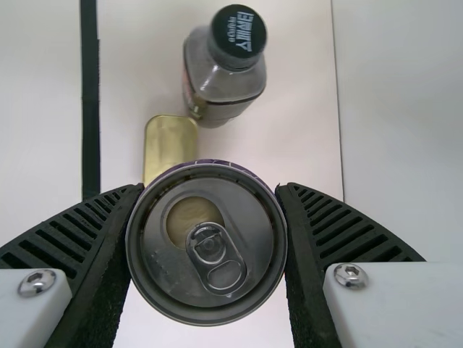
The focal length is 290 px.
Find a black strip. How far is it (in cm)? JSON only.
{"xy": [89, 32], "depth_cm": 32.4}
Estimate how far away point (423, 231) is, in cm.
26.4
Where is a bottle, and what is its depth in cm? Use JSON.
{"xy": [224, 72], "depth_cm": 20.8}
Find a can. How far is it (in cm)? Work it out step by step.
Position in the image: (206, 239)
Edges: (206, 159), (206, 325)
Size in the image = 325 - 159 = 166 px
Physical size ≈ 5.5 cm
Depth = focal length · physical size / size in the image = 290 · 5.5 / 166 = 9.6 cm
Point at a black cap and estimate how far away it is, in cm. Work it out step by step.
Position in the image: (239, 32)
Edges: (210, 32), (265, 42)
Size in the image = √((265 - 210)² + (42 - 32)²) = 56 px
Physical size ≈ 3.8 cm
Depth = focal length · physical size / size in the image = 290 · 3.8 / 56 = 19.7 cm
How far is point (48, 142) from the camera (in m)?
0.308
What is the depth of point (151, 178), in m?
0.283
